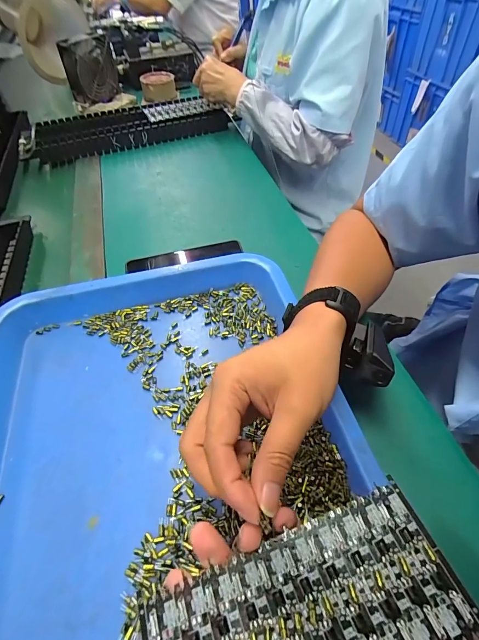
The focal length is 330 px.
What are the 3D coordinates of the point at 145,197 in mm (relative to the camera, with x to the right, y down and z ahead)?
(-166, -215, 576)

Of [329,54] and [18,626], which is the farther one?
[329,54]

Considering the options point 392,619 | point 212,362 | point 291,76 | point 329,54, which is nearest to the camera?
point 392,619

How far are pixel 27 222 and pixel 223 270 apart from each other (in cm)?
34.5

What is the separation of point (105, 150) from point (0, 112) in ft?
0.937

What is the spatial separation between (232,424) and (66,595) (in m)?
0.190

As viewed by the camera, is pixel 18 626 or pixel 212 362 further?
pixel 212 362

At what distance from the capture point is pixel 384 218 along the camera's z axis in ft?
1.131

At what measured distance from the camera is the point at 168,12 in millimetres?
1281

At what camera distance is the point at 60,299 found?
0.385 m

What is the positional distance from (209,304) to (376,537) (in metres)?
0.291

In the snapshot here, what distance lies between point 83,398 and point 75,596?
0.526ft

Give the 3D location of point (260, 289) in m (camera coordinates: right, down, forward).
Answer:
(0.027, -0.039, 0.416)

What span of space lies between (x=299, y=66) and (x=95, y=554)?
0.721m

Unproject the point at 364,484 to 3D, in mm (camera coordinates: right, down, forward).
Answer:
(98, 128, 255)

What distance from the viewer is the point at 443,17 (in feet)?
4.765

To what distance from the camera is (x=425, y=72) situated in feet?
5.373

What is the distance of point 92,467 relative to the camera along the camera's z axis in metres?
0.294

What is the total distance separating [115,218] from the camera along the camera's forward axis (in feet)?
1.716

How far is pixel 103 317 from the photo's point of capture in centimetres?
40.3

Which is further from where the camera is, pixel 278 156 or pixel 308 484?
pixel 278 156

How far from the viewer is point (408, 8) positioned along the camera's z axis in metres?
1.610

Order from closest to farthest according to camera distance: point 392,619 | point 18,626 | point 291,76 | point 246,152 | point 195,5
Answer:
point 392,619
point 18,626
point 291,76
point 246,152
point 195,5
